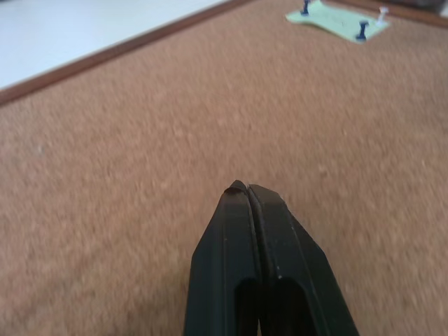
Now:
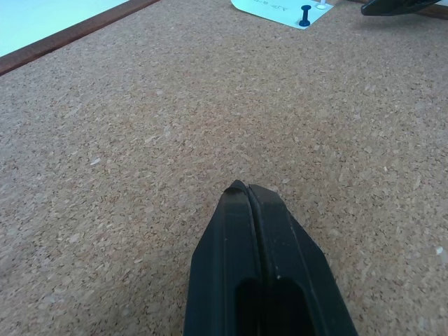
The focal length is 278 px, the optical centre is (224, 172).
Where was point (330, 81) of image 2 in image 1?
[380, 89]
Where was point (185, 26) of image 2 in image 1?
[252, 33]
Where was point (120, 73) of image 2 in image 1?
[196, 68]
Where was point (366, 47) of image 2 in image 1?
[418, 61]
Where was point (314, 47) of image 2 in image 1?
[368, 58]
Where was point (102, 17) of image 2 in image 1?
[181, 21]
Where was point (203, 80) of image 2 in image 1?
[267, 79]
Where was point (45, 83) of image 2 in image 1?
[136, 72]
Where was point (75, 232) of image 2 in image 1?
[163, 182]
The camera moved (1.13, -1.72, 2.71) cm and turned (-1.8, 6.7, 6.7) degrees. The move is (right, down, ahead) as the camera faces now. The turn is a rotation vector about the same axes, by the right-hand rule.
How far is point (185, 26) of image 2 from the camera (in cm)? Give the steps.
Match in image 1: (252, 33)
Lens distortion: small
With the camera's turn undone = (252, 33) rotated by (1.8, -6.7, -6.7) degrees = (203, 22)
Shift in x = 203 - 185 = 18 px
Pixels from centre = 203 - 224 = -21 px
Depth = (focal length * move right - pixels from centre * move ahead) / shift = (278 * 1.13 - (-21) * 2.71) / 18 = (314.14 - (-56.91)) / 18 = 371.05 / 18 = 20.6 cm
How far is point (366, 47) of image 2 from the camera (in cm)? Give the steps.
Match in image 1: (418, 61)
Lens distortion: small
With the camera's turn undone = (418, 61) rotated by (1.8, -6.7, -6.7) degrees = (362, 40)
Shift in y = 40 - 47 = -7 px, too small to triangulate
Depth ~ 17.6 cm
